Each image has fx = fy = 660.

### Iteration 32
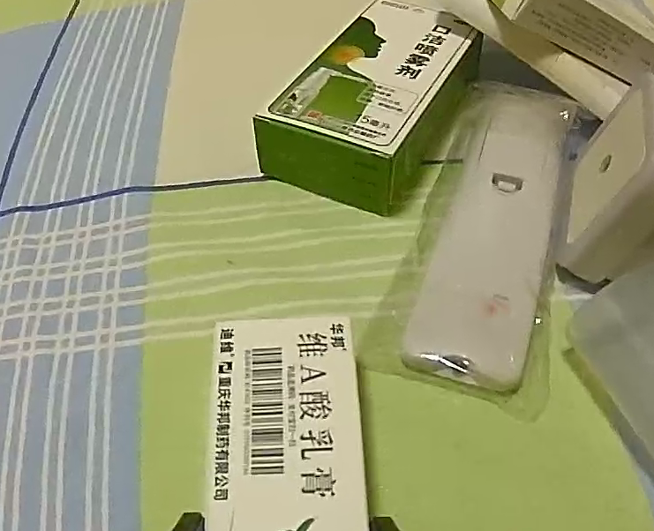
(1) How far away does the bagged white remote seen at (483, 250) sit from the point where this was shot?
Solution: 0.214 m

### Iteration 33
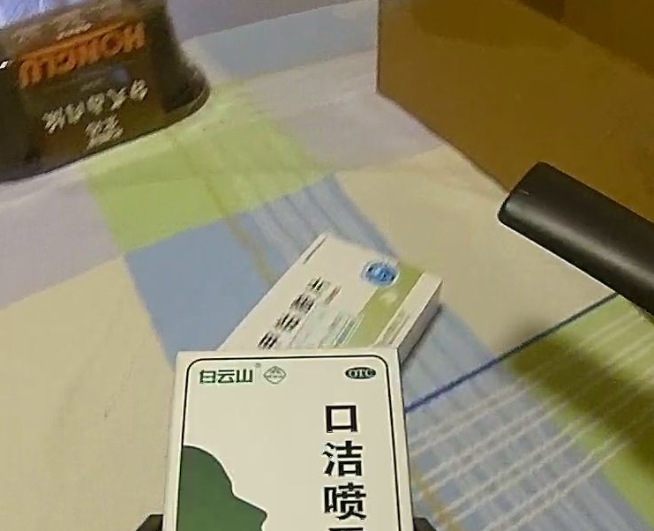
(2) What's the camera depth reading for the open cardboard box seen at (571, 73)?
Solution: 0.329 m
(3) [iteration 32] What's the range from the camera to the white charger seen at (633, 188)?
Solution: 0.185 m
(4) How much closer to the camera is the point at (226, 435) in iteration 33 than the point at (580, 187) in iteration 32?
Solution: 0.088 m
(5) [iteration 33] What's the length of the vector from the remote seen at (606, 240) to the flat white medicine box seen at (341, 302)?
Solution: 0.134 m
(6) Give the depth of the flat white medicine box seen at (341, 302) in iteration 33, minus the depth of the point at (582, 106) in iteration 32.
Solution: 0.045 m
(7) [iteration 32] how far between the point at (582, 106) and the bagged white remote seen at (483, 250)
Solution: 0.102 m
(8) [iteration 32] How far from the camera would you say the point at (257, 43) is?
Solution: 0.324 m
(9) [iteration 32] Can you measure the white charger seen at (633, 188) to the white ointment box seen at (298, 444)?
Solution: 0.125 m
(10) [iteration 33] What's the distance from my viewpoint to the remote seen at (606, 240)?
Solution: 0.217 m
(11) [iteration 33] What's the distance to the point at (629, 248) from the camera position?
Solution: 0.215 m
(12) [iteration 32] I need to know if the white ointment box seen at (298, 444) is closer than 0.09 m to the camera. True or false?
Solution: False
